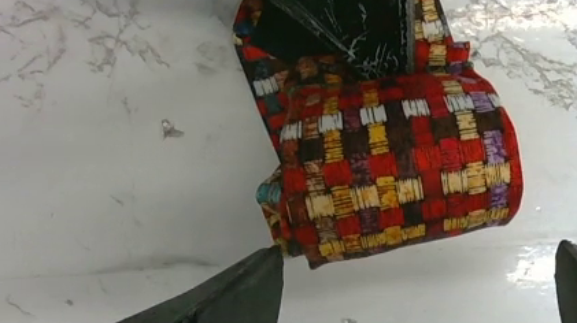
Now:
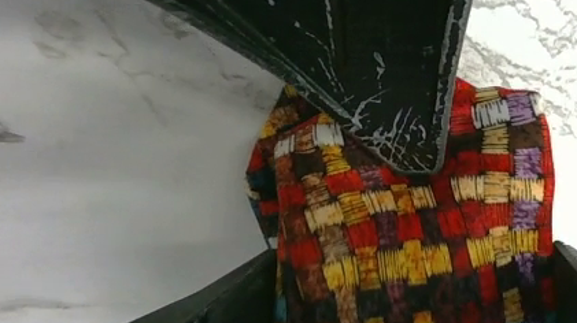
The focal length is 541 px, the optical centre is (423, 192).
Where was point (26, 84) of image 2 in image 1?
[188, 93]
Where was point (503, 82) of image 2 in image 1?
[539, 75]
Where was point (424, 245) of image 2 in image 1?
moved
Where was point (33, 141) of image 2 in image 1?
[190, 135]
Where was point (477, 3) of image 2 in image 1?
[515, 13]
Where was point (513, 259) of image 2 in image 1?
moved
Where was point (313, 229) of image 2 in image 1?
moved
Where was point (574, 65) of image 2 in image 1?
out of view
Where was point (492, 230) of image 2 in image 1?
moved
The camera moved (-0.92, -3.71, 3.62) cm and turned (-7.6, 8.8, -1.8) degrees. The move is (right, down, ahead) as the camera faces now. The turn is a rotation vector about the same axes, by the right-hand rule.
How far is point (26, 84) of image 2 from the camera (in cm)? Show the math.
Match in image 1: (188, 93)
Lens distortion: too large to triangulate
Estimated depth ≈ 14.6 cm
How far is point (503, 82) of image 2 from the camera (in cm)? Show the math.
Match in image 1: (539, 75)
Lens distortion: small
Without the rotation = (539, 75) rotated by (7.6, -8.8, 1.8) degrees = (462, 3)
Disparity in y = 3 − 82 = -79 px
Pixels from centre = 3 − 192 = -189 px
Depth = (focal length × move down − pixels from centre × move ahead) / disparity = (541 × (-3.71) − (-189) × 3.62) / (-79) = (-2007.11 − (-684.18)) / (-79) = -1322.93 / (-79) = 16.7 cm
